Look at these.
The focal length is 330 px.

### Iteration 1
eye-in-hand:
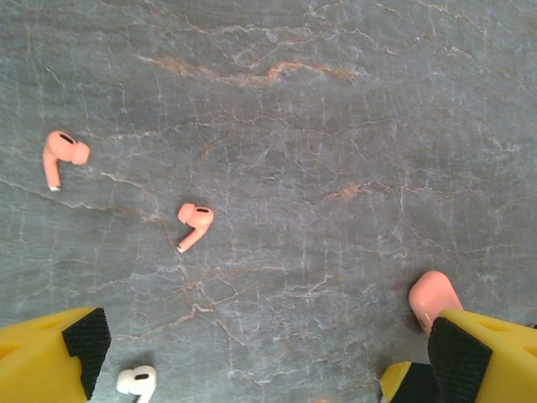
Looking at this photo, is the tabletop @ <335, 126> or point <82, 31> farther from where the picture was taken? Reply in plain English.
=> The tabletop @ <335, 126> is the farther one.
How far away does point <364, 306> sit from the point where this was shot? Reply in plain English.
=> It's about 0.279 meters away.
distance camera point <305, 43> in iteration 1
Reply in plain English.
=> I'd estimate 0.265 meters.
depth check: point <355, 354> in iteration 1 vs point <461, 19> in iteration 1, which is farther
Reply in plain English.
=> It would be point <461, 19> in iteration 1.

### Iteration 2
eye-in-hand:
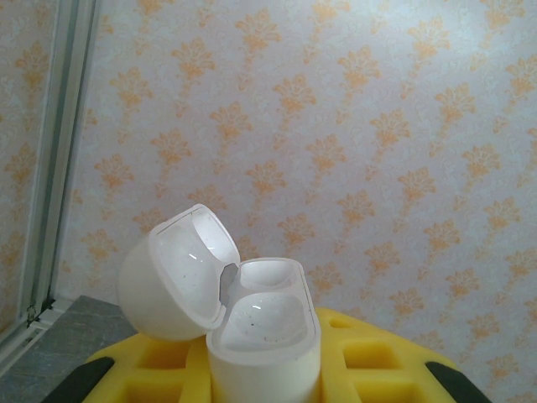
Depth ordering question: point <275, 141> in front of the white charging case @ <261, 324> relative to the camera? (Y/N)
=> N
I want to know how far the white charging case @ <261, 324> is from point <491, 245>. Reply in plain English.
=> ~0.568 meters
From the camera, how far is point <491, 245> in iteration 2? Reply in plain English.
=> About 0.511 meters from the camera.

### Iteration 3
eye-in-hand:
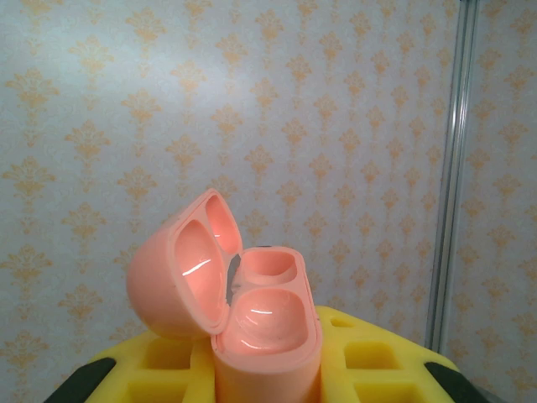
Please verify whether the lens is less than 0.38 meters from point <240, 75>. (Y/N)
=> N
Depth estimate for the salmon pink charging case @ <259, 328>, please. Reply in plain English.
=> 0.070 meters from the camera.
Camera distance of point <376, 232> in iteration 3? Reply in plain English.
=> It's about 0.780 meters away.
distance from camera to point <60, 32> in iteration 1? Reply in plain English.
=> Estimated at 0.192 meters.
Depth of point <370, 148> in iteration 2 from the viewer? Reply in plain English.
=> The camera is 0.471 meters from point <370, 148> in iteration 2.
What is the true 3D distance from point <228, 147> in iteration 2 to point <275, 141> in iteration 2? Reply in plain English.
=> I get 0.068 meters.
